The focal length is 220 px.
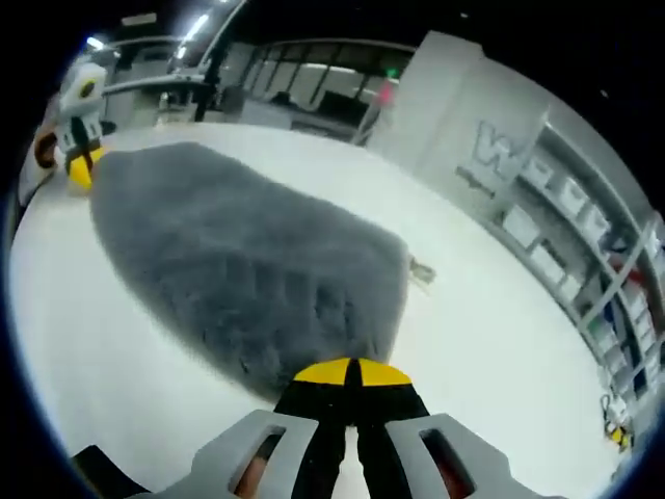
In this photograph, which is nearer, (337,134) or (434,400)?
(434,400)

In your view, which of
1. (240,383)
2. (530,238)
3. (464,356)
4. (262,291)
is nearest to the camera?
(240,383)

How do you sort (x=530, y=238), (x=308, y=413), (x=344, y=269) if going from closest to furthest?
1. (x=308, y=413)
2. (x=344, y=269)
3. (x=530, y=238)

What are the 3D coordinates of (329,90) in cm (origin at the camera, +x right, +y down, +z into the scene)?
(-28.7, -292.6, 301.5)

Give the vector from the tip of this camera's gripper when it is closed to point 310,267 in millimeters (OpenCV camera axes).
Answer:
(-34, -50, 9)

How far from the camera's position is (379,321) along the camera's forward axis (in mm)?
130

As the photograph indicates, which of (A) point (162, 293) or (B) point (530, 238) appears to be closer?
(A) point (162, 293)

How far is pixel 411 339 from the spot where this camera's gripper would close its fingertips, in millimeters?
56

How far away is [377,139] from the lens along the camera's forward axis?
2335mm

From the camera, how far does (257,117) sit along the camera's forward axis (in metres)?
1.89

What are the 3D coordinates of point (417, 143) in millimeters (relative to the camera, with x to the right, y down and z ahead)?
(795, -1293, 2148)

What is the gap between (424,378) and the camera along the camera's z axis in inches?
5.38

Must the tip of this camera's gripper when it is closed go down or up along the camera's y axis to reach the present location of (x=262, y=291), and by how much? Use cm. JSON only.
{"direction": "up", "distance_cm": 3.7}

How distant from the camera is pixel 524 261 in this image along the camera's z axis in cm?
161.0

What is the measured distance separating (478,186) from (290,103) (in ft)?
7.71

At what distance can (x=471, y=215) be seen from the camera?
7.247 feet

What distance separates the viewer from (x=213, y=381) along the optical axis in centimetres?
8.4

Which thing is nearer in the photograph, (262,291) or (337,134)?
(262,291)

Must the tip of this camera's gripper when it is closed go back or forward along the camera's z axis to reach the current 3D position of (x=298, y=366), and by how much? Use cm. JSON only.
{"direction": "back", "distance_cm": 2.9}

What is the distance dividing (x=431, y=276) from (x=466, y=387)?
0.469 feet

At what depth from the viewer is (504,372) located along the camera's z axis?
0.17 metres

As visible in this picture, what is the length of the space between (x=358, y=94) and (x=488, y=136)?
2.21 m

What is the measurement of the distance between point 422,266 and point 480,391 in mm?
164

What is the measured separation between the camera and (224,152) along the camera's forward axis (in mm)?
304

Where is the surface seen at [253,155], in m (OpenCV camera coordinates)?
(-0.165, -0.183, 0.334)

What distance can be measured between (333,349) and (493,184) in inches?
102.69

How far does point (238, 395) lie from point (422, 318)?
0.535 ft
